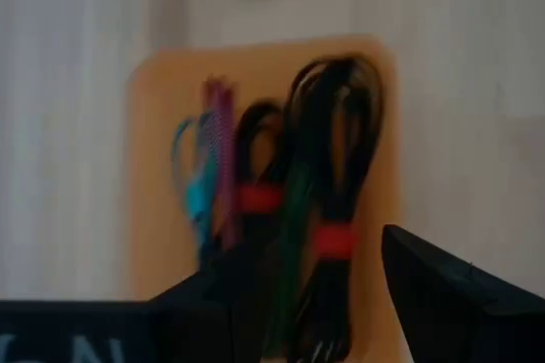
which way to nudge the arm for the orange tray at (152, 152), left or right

Left

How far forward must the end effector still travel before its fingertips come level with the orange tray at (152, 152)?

Around 11.9 centimetres

